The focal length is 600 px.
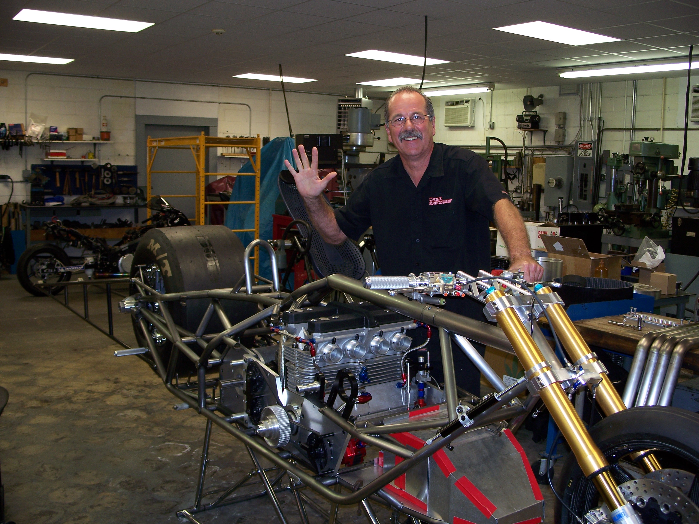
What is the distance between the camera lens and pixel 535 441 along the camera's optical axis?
3.50 meters

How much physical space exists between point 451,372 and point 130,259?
12.3 feet

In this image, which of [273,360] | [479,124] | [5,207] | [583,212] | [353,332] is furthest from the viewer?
[479,124]

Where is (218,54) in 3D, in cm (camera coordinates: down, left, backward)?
(-275, 173, -786)

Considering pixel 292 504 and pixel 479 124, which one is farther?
pixel 479 124

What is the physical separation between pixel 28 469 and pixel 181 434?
81cm

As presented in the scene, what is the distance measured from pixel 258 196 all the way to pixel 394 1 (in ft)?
9.66

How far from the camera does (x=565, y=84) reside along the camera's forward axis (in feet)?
31.5

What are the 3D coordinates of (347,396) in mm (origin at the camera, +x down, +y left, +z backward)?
(406, 6, -1799)

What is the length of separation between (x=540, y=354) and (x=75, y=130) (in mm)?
9626

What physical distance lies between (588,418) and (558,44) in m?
5.16

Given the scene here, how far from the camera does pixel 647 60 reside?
751cm

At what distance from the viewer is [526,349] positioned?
124 cm

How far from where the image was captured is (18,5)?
5.38 metres

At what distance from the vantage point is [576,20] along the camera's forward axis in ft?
18.6

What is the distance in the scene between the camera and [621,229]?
6.27 m

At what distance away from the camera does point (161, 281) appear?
130 inches

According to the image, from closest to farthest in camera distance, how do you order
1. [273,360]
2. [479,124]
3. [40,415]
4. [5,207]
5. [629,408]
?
[629,408], [273,360], [40,415], [5,207], [479,124]

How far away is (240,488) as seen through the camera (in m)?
2.96

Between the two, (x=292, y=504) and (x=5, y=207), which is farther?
(x=5, y=207)

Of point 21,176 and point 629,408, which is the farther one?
point 21,176

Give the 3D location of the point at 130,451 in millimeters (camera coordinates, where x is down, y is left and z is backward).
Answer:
(1057, 1221, -3318)

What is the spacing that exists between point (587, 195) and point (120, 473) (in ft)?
25.0
